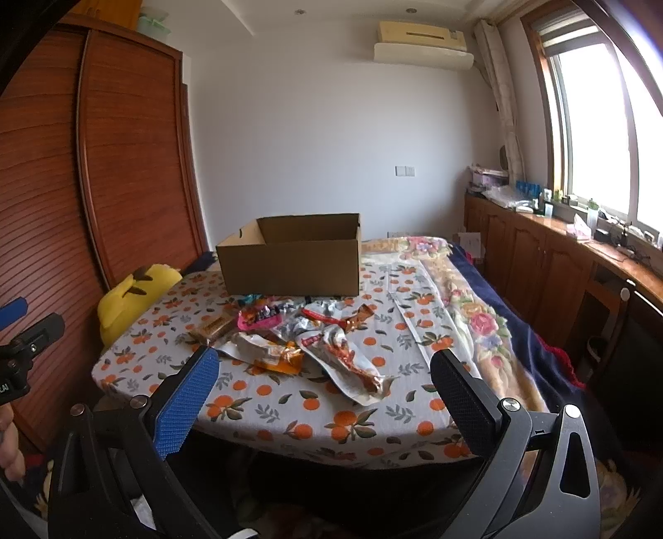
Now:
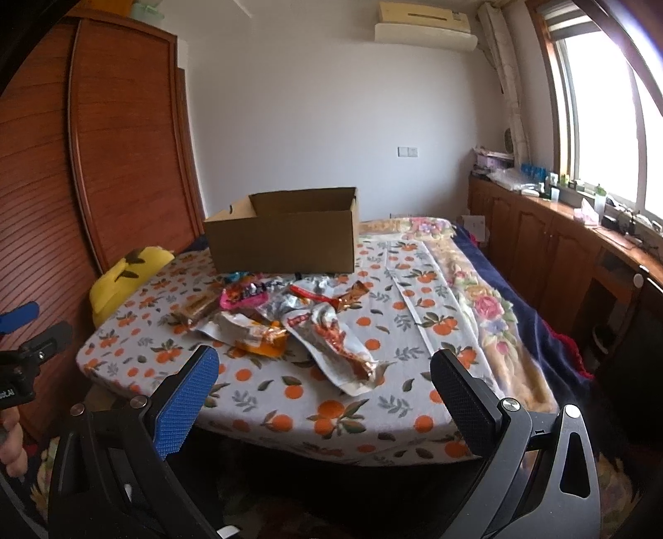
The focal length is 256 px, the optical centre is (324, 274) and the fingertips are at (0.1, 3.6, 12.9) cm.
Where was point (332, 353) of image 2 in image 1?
[344, 370]
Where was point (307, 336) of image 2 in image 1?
[320, 355]
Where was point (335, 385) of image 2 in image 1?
[348, 397]
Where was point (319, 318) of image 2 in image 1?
[330, 339]
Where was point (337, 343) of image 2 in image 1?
[348, 361]
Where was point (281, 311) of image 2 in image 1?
[295, 332]
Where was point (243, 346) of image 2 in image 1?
[261, 364]
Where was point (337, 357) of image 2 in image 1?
[349, 373]
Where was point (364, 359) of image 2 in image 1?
[372, 374]
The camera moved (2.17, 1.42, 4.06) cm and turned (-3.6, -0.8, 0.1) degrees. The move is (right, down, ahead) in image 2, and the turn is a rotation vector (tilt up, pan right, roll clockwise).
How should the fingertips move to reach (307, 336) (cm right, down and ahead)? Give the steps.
In image 1: (320, 355)
Lens distortion: small
Corrected for the turn = (320, 355) rotated by (3.6, 0.8, -0.1) degrees = (324, 338)
Shift in x = 324 - 307 = 17 px
Pixels from centre = 324 - 324 = 0 px
Depth = (focal length * move right - pixels from centre * move ahead) / shift = (256 * 2.17 - 0 * 4.06) / 17 = (555.52 - 0) / 17 = 555.52 / 17 = 32.7 cm
Right of the camera ≈ -2.3 cm
Down from the camera ≈ 8.1 cm
From the fingertips = (right, down, depth) - fingertips = (-2.3, 8.1, 32.7) - (0.1, 3.6, 12.9) = (-2.4, 4.5, 19.8) cm
Between the fingers? no
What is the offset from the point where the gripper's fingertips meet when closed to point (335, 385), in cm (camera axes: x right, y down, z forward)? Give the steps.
In image 1: (348, 397)
Lens distortion: too large to triangulate
Depth by eye ≈ 25.3 cm
Right of the camera ≈ 1.2 cm
Down from the camera ≈ 11.7 cm
From the fingertips = (right, down, depth) - fingertips = (1.2, 11.7, 25.3) - (0.1, 3.6, 12.9) = (1.1, 8.1, 12.4) cm
Between the fingers? no
